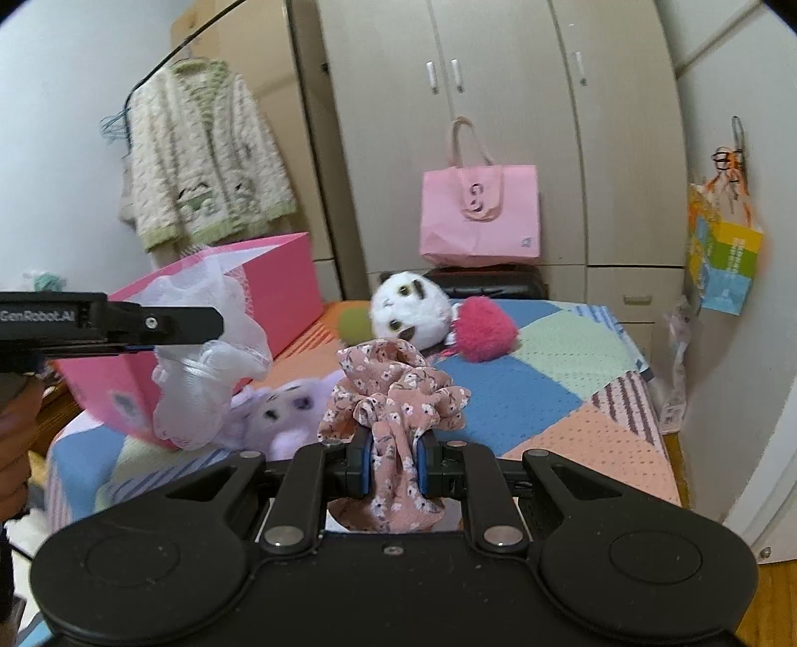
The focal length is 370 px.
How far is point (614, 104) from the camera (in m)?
0.731
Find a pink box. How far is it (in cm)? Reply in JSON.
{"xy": [279, 289], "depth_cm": 39.6}
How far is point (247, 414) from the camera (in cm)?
24.4
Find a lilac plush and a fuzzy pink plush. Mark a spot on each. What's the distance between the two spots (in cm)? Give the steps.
Lilac plush: at (284, 413), depth ≈ 23.4 cm
Fuzzy pink plush: at (480, 329), depth ≈ 31.3 cm
Gap in the image plane ≈ 15.8 cm
Depth gap = 31.3 - 23.4 = 7.9 cm
Distance = √(gap in the image plane² + depth gap²) = √(15.8² + 7.9²) = 17.7 cm
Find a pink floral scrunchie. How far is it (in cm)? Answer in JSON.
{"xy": [393, 398], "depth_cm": 12.8}
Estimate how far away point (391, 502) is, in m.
0.104
